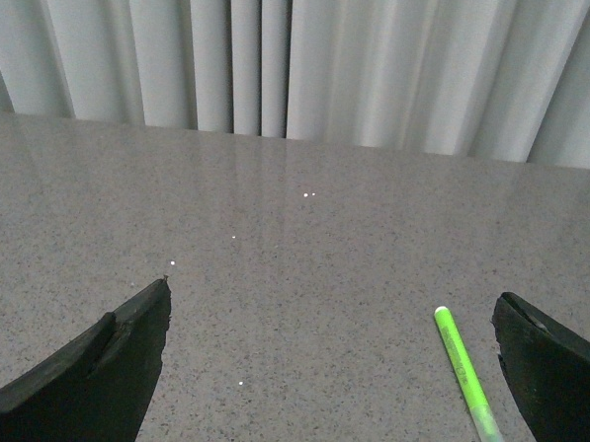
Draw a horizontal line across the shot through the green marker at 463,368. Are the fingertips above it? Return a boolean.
True.
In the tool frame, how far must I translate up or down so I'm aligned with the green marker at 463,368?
Move 201 mm down.
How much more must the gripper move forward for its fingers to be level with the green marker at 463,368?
134 mm along the approach axis.
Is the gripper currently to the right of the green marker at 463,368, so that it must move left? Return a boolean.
false
